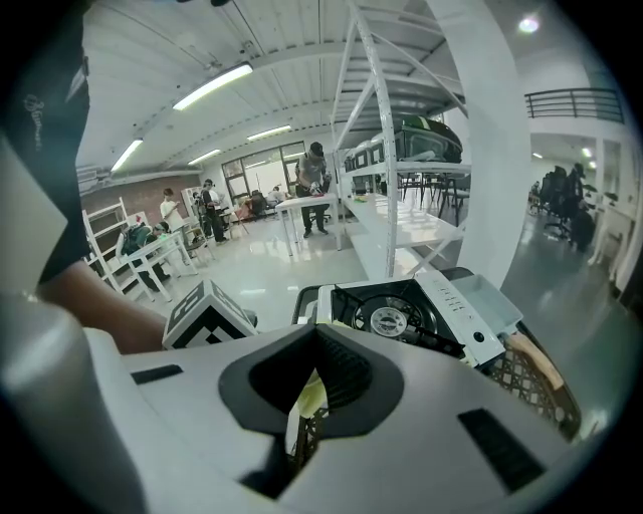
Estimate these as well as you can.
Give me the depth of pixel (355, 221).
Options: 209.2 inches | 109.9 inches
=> 109.9 inches
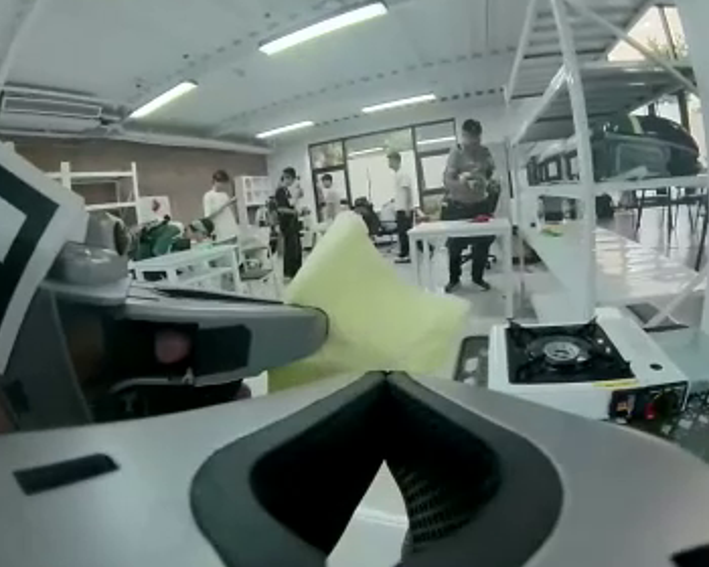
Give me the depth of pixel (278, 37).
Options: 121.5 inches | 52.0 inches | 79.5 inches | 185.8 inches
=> 79.5 inches
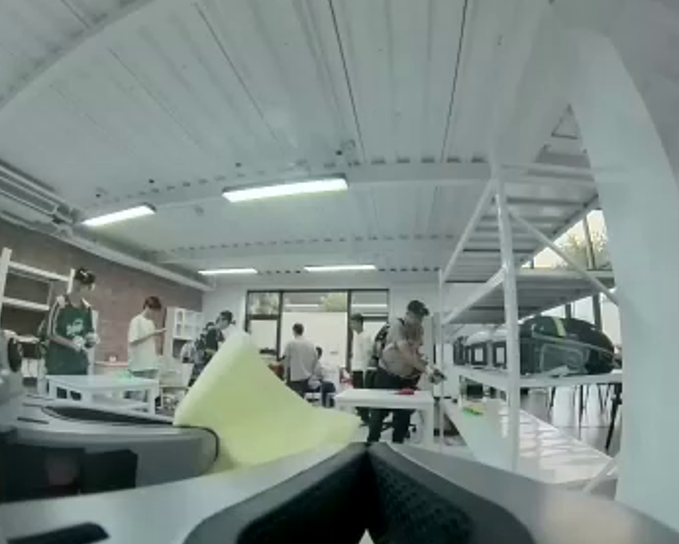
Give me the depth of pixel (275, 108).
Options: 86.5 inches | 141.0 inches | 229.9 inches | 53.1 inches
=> 86.5 inches
